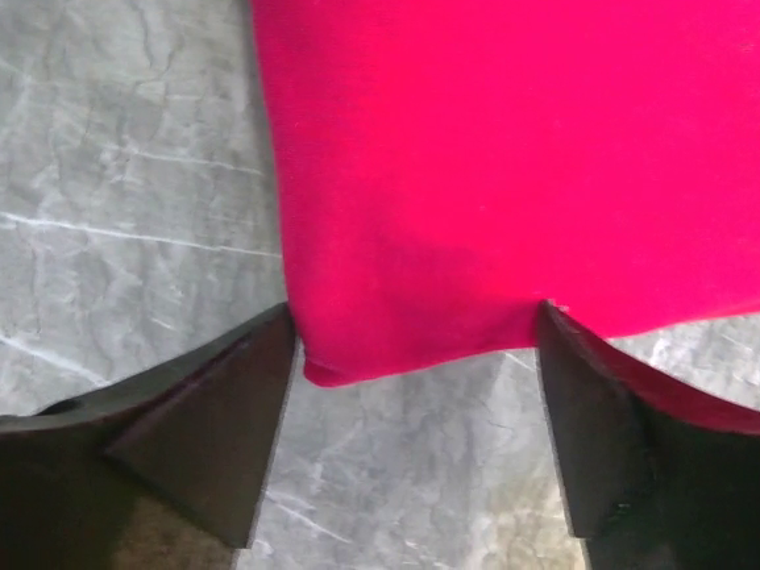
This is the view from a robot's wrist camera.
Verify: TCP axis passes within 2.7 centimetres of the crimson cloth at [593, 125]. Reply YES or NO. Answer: NO
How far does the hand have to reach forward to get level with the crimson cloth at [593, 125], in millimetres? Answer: 38
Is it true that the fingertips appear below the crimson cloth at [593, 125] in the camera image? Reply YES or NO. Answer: YES
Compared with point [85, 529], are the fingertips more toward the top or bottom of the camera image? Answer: top
